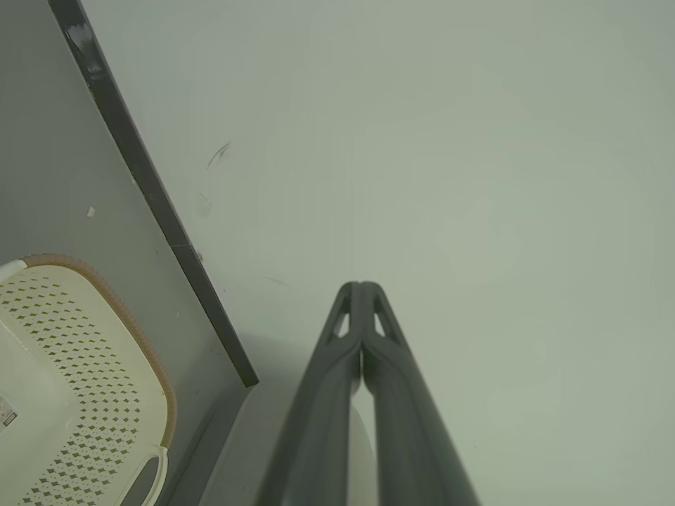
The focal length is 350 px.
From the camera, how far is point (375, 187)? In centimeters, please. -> Close to 54.3cm.
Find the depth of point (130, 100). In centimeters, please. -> Maybe 53.8cm.
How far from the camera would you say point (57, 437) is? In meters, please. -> Roughly 0.451m from the viewpoint.
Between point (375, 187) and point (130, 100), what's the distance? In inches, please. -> It's about 15.7in.
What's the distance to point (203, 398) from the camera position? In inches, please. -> Roughly 29.4in.
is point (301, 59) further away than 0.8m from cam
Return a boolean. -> False
